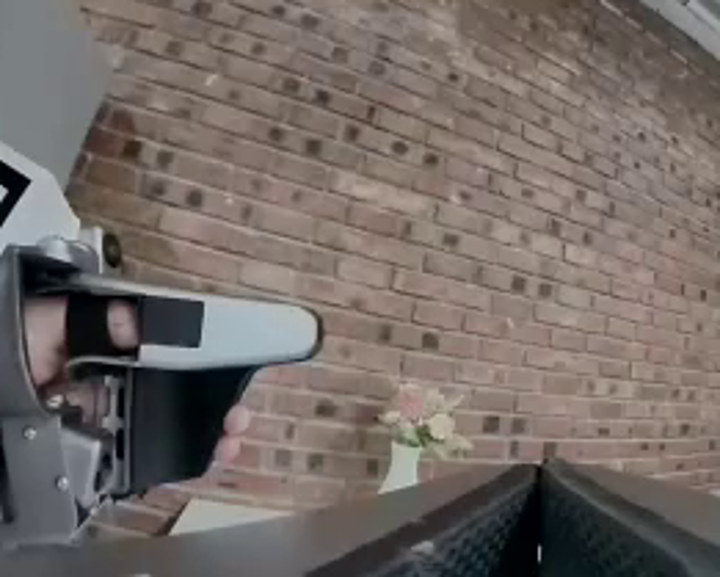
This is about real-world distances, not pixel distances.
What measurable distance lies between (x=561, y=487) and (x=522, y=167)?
1.074 m

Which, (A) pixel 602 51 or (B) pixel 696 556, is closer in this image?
(B) pixel 696 556

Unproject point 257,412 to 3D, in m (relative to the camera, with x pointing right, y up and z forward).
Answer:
(-0.218, -0.254, 0.915)

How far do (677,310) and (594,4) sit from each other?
114.1cm

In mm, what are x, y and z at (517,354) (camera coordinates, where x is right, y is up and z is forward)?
(381, -173, 995)

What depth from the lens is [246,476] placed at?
0.905m

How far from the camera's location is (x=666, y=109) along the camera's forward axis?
3.679ft

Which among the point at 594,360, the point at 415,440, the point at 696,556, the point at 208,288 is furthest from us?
the point at 594,360

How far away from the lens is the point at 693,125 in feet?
3.746

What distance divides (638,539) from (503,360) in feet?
3.229

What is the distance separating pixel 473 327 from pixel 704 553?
0.960 m

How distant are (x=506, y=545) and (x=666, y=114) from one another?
1.603m

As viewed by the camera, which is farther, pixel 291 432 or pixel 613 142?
pixel 613 142

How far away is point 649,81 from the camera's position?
111.9 centimetres

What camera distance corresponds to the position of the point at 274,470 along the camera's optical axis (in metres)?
0.912

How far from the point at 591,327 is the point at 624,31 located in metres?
1.095

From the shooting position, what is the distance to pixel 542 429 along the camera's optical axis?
993 mm

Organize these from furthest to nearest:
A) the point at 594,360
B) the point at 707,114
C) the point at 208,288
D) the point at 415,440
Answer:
the point at 707,114 → the point at 594,360 → the point at 208,288 → the point at 415,440

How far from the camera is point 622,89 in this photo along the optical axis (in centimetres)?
109.5

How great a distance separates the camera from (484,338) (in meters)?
0.986

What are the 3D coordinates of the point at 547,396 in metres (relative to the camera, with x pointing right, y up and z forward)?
(0.467, -0.293, 1.002)

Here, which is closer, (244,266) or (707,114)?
(244,266)

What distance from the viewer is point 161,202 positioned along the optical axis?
0.912 meters
